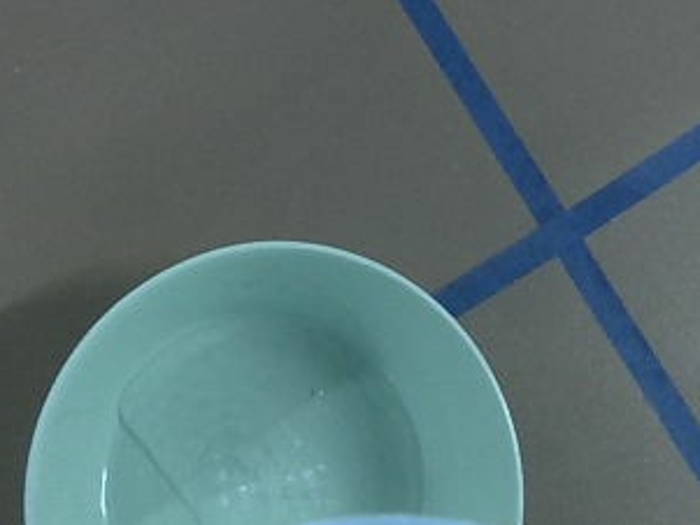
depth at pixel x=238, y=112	12.6 in
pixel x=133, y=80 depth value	12.4 in
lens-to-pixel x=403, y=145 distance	12.9 in
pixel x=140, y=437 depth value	11.5 in
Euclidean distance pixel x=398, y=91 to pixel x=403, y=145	0.7 in
